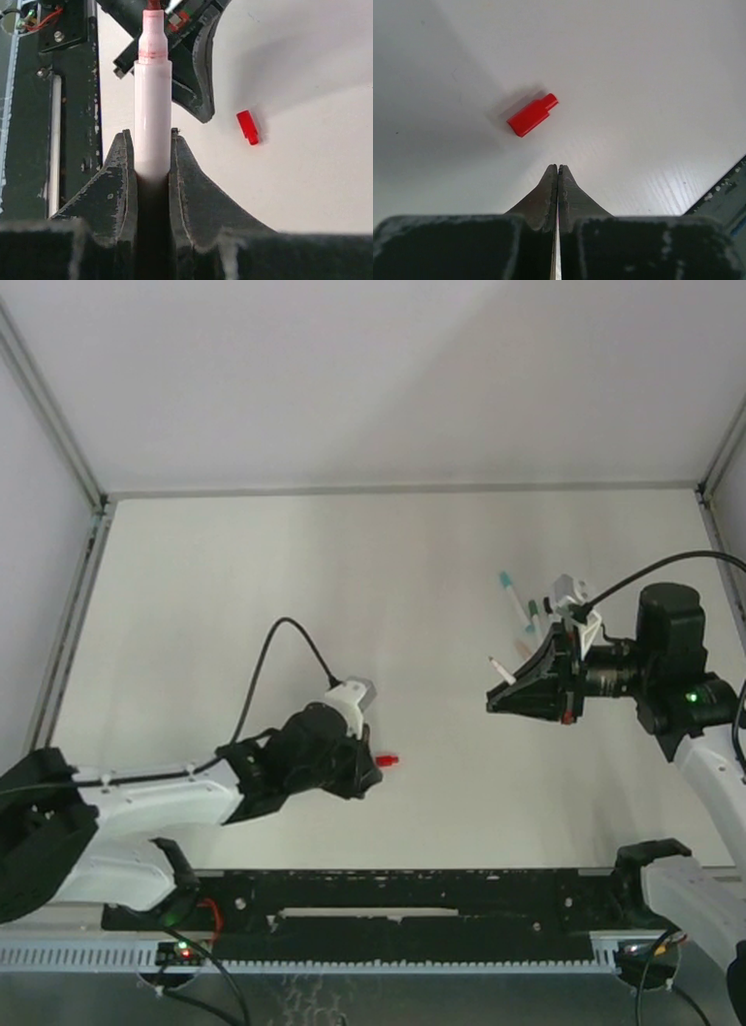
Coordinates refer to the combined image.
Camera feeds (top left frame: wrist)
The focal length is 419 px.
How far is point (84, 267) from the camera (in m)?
0.033
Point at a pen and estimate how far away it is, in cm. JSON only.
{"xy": [153, 91], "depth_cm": 9.6}
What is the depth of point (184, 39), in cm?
33.2
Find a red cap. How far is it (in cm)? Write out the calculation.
Position in the image: (247, 126)
Opposite edges: (242, 111), (255, 143)
Size in the image = sqrt((255 - 242)^2 + (143 - 111)^2) = 35 px
Physical size ≈ 3.3 cm
Distance from the camera = focal length * physical size / size in the image = 419 * 3.3 / 35 = 39.5 cm
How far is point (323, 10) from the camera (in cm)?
45.1
